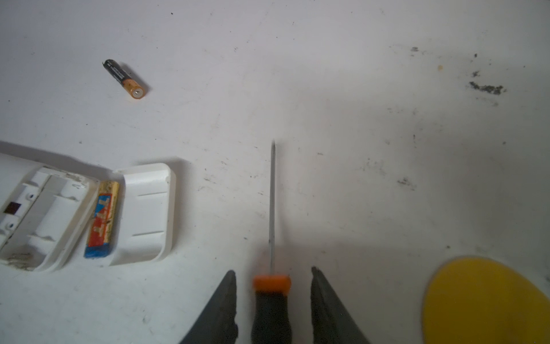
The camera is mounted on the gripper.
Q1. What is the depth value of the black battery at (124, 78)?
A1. Approx. 15.2 cm.

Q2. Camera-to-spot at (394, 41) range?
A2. Approx. 17.9 cm.

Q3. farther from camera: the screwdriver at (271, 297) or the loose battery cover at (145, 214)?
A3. The loose battery cover.

